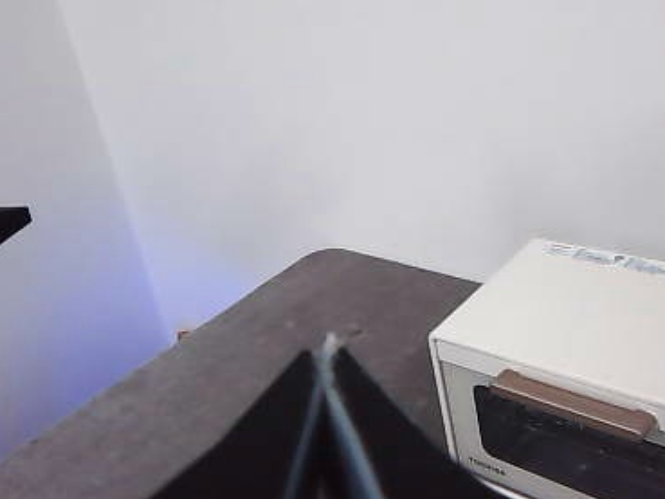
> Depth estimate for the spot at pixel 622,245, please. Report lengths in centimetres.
100.1
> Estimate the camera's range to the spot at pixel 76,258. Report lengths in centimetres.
169.2
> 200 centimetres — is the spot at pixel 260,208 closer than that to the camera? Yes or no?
Yes
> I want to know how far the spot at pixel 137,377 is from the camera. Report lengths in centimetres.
112.6
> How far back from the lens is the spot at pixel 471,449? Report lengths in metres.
0.807
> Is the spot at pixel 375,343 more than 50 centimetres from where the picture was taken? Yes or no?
Yes
